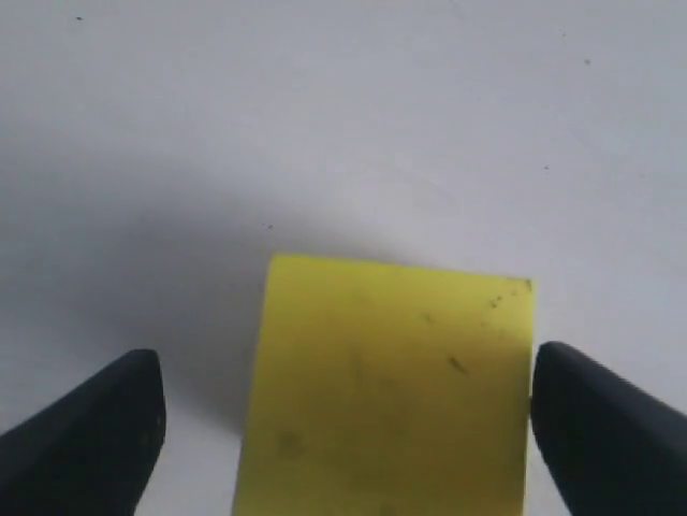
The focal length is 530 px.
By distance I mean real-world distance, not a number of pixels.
Euclidean distance pixel (286, 274) to pixel (278, 221):
7.1 cm
Euclidean distance pixel (150, 102) to pixel (96, 94):
2.2 cm
Euclidean distance pixel (432, 407) to pixel (581, 141):
12.0 cm
sensor-to-pixel (150, 102) distance:
20.2 cm
farther of pixel (536, 372) and pixel (96, 94):
Pixel (96, 94)
pixel (581, 141) vs pixel (432, 407) nearer:
Pixel (432, 407)
nearer of pixel (278, 221) and pixel (286, 274):
Pixel (286, 274)
